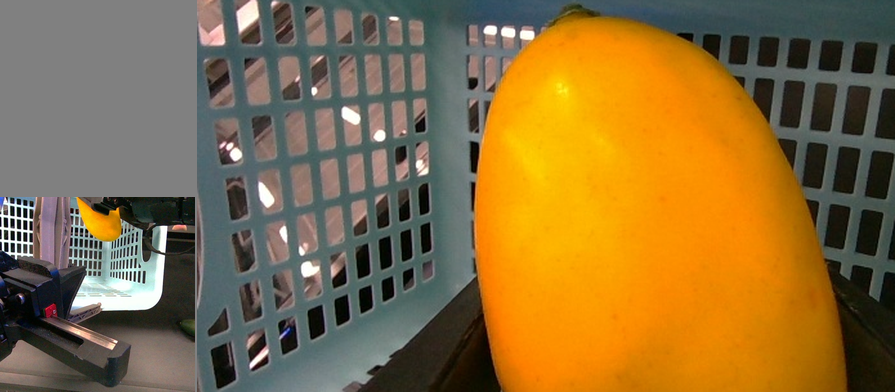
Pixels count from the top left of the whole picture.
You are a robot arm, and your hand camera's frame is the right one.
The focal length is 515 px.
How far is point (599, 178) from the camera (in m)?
0.07
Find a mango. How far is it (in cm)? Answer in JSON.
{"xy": [657, 266], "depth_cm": 6.5}
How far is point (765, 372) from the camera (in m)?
0.07
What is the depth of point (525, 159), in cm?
7.0
